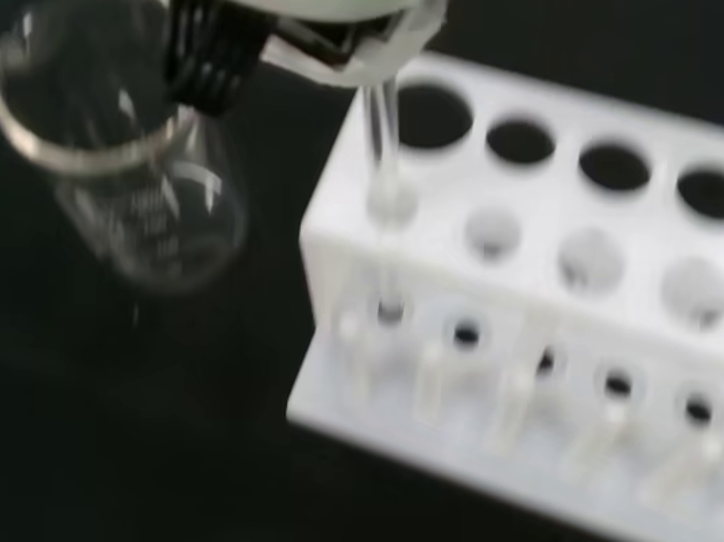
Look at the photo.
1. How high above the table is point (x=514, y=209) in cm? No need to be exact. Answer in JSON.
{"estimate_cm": 9}
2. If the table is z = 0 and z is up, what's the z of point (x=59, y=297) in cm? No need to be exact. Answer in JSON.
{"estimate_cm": 0}
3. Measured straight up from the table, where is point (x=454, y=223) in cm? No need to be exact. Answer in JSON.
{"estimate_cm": 9}
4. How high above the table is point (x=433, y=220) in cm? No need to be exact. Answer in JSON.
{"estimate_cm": 9}
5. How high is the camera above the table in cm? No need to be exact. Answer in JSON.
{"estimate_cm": 30}
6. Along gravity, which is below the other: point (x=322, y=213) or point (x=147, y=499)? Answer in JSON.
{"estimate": "point (x=147, y=499)"}
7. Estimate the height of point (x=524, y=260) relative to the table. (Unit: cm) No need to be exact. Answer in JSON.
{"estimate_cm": 9}
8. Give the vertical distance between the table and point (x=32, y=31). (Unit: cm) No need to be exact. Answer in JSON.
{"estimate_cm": 9}
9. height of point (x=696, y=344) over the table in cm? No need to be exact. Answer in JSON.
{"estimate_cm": 9}
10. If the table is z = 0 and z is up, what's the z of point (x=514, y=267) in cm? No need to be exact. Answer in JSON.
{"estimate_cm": 9}
